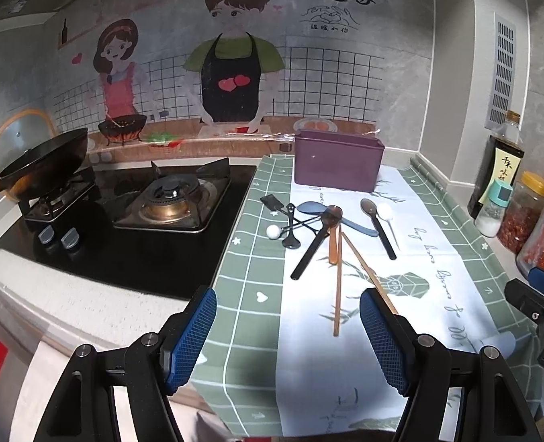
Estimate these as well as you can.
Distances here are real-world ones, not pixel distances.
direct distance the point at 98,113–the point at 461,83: 104.8 centimeters.
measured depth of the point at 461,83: 36.0 centimeters.
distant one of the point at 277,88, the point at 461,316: The point at 277,88.
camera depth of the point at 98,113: 63.3 centimeters.
